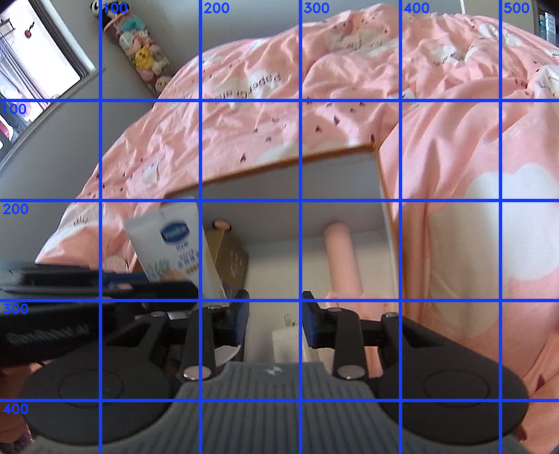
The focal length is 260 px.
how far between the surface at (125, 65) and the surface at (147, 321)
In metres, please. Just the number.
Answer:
2.342
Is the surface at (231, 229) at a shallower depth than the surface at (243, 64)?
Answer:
yes
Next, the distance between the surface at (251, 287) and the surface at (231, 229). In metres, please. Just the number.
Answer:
0.071
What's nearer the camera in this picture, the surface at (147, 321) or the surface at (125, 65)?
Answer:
surface at (147, 321)
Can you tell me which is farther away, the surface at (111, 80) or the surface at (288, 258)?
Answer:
surface at (111, 80)
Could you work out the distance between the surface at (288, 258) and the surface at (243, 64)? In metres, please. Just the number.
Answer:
0.546
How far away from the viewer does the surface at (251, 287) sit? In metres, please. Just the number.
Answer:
0.290
